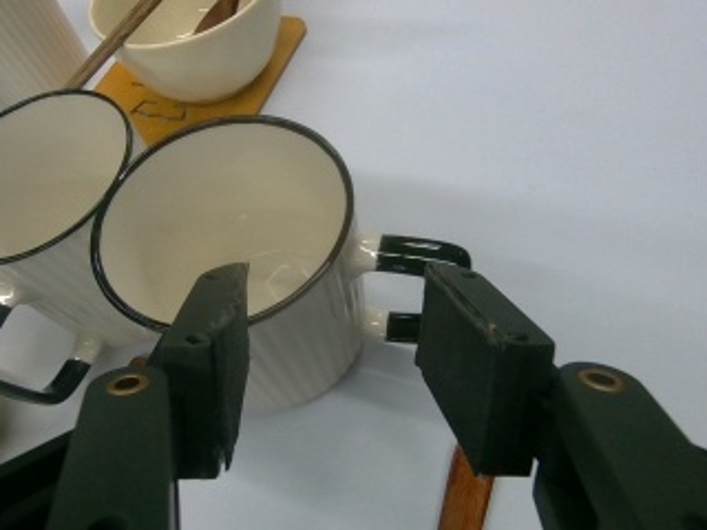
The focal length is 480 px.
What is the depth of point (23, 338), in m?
0.265
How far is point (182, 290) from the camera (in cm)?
21.6
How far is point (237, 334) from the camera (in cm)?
9.0
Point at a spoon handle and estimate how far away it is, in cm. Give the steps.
Position in the image: (465, 493)
Edges: (447, 488), (488, 497)
Size in pixels = √((488 − 447)² + (497 − 488)²) = 42 px
Real size ≈ 1.5 cm
Depth = focal length × real size / size in pixels = 480 × 1.5 / 42 = 17.1 cm
